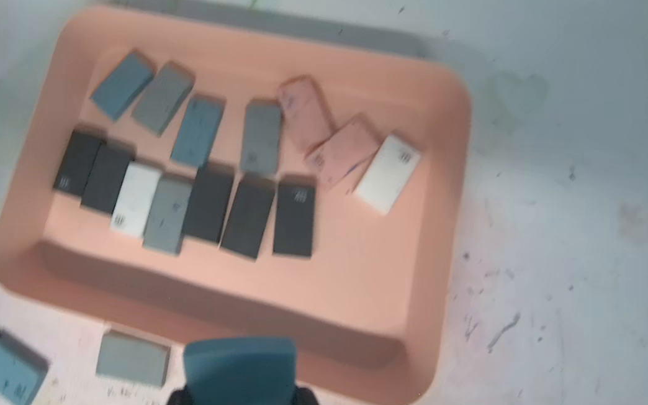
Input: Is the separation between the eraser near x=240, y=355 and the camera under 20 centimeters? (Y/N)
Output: Y
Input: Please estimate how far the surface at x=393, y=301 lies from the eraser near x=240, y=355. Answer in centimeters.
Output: about 21.4 centimeters
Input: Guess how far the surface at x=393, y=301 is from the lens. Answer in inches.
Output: about 11.4 inches
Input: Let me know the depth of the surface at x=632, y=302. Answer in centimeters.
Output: about 30.8 centimeters
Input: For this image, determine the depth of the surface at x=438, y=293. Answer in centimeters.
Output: about 26.9 centimeters
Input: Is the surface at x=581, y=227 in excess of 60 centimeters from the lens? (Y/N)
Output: N
